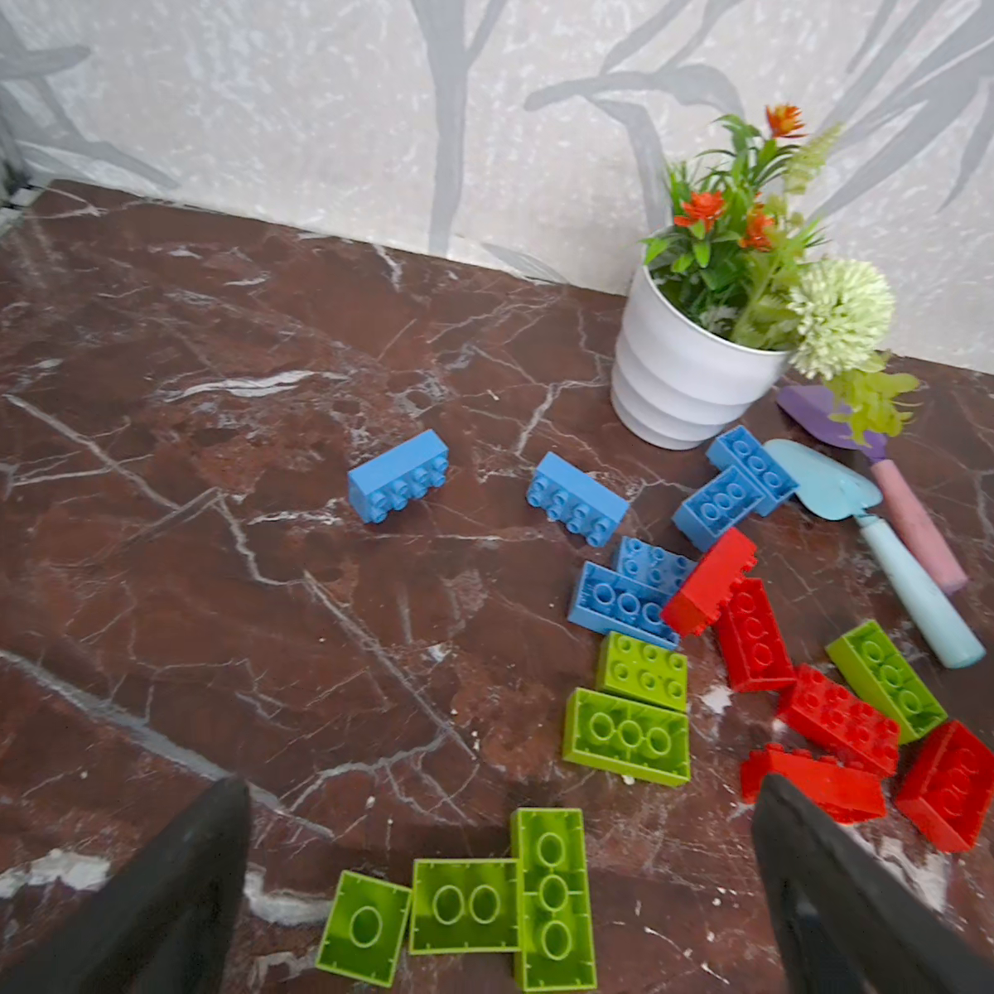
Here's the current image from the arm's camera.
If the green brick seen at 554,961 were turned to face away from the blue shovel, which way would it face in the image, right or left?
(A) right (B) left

(B)

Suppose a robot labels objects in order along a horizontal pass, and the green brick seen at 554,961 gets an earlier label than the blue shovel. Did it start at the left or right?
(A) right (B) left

(B)

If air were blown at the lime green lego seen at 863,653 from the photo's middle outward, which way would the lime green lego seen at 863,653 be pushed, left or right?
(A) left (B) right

(B)

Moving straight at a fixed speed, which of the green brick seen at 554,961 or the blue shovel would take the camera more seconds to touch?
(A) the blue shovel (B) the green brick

(A)

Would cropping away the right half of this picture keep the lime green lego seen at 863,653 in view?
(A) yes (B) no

(B)

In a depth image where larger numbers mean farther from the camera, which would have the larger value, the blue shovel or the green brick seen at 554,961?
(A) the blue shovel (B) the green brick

(A)

